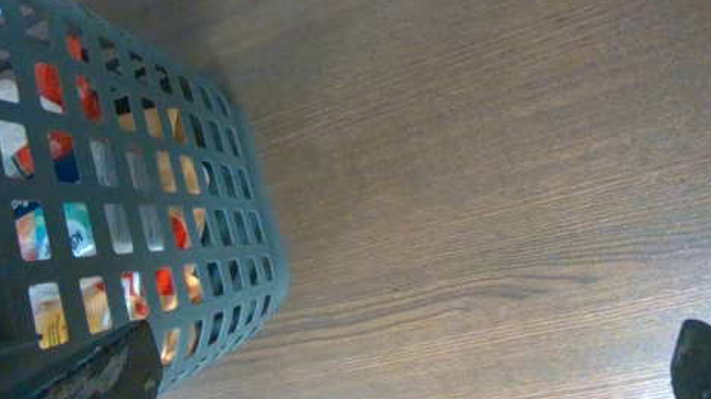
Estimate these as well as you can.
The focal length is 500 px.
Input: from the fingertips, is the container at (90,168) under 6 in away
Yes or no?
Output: No.
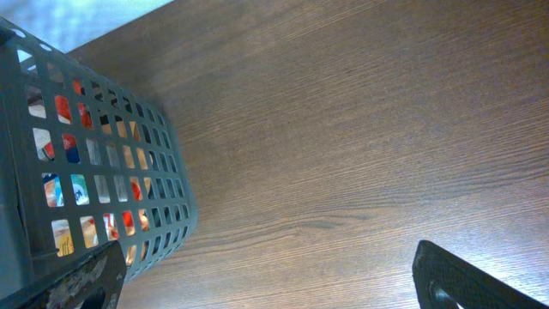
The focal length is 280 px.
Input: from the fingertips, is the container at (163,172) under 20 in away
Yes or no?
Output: Yes.
